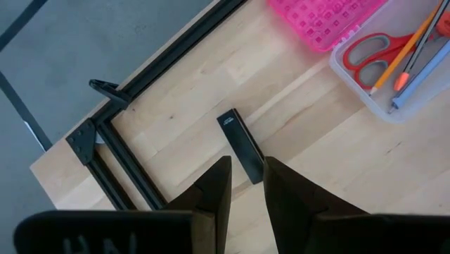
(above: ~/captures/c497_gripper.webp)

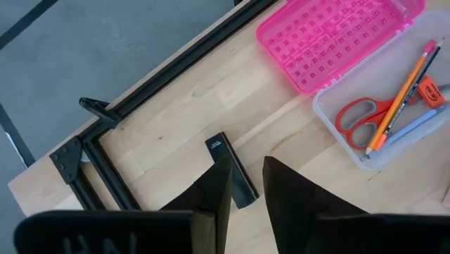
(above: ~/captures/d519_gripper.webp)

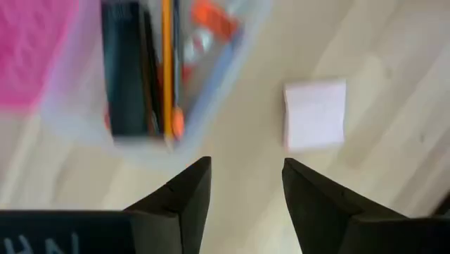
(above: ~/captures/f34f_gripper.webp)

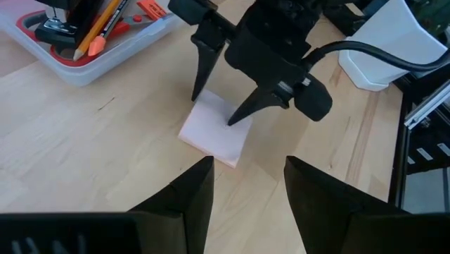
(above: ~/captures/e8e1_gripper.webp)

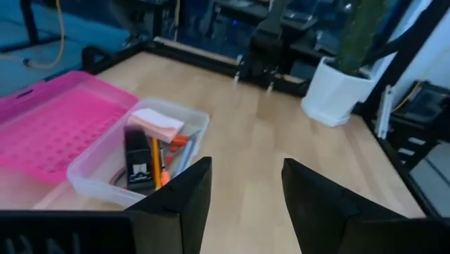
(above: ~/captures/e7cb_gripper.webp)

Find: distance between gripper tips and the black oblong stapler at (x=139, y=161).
Approx. 223 mm.
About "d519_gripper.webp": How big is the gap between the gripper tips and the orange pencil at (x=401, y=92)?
Approx. 354 mm.
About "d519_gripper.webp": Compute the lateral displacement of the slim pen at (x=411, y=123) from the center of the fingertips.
273 mm to the right.
